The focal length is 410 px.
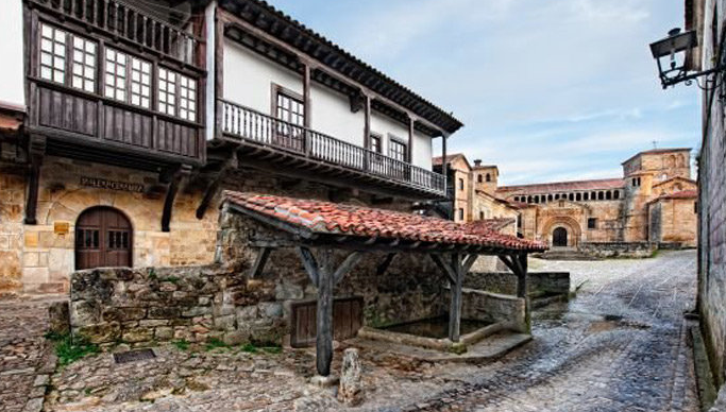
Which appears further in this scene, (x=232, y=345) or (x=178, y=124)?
(x=178, y=124)

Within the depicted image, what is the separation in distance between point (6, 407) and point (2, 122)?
17.1 ft

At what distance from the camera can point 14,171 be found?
26.8ft

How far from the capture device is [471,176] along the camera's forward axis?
2788 cm

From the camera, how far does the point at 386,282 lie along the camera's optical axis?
9497 millimetres

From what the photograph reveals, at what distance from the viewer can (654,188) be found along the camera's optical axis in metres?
37.5

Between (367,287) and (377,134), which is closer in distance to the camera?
(367,287)

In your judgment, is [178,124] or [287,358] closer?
[287,358]

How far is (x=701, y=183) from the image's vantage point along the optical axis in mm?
8491

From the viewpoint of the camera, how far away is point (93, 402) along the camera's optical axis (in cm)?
458

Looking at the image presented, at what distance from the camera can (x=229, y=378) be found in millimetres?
5531

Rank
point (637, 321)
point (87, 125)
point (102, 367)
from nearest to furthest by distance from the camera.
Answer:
1. point (102, 367)
2. point (87, 125)
3. point (637, 321)

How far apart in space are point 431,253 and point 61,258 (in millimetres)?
7591

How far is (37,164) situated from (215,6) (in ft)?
16.0

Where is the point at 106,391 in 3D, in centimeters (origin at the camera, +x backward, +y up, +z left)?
(-484, -217, 300)

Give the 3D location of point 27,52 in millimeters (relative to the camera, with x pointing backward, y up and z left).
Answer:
(-7268, 2667, 5826)

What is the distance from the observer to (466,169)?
90.4 ft

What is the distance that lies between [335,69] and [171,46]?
4459 mm

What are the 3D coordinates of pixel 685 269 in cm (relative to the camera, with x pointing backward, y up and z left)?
(-1868, -297, -1513)

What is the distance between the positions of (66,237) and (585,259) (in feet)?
89.8

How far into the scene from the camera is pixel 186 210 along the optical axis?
10.3m

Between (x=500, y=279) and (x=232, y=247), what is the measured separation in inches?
421

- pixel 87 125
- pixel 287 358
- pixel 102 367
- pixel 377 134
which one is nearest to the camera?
pixel 102 367
